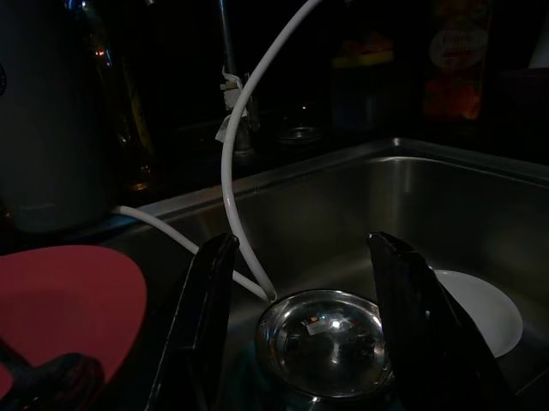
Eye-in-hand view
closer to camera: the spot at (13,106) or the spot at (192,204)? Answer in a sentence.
When the spot at (13,106) and the spot at (192,204) are compared by distance to the camera, the closer is the spot at (13,106).
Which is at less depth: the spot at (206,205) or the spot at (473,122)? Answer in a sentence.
For the spot at (206,205) versus the spot at (473,122), closer to the camera is the spot at (206,205).
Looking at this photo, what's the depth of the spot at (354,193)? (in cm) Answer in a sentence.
Looking through the camera, the spot at (354,193) is about 51.4 cm away.
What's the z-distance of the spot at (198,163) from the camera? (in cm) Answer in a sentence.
The camera depth at the spot at (198,163) is 50.1 cm.
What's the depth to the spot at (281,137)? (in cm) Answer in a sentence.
Relative to the camera, the spot at (281,137) sits at a depth of 54.0 cm.
